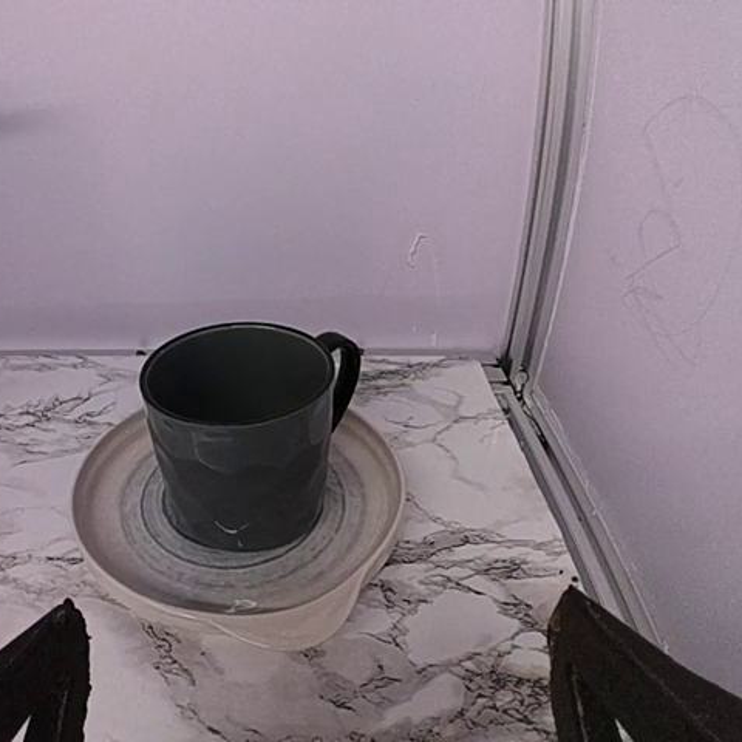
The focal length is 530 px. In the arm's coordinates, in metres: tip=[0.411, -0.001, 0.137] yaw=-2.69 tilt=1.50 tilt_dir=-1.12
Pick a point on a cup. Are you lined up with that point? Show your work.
Cup: pixel (246, 398)
Spot straight below the gripper: below the image
Error right in the image: about -0.034 m
Error up in the image: about 0.188 m
Image right, in the arm's axes = (cos(yaw), sin(yaw)) = (cos(-2.69), sin(-2.69)) = (-0.900, -0.436)
Image up, in the arm's axes = (-sin(yaw), cos(yaw)) = (0.436, -0.900)
Move = error right * image right + error up * image up = -0.034 * (-0.900, -0.436) + 0.188 * (0.436, -0.900) = (0.113, -0.154) m
Goal = tip + move = (0.411, -0.001) + (0.113, -0.154) = (0.524, -0.155) m
Length of the move = sqrt(0.113^2 + (-0.154)^2) = 0.191 m
Lined up (within 0.02 m)? 0.191 >= 0.02, so no
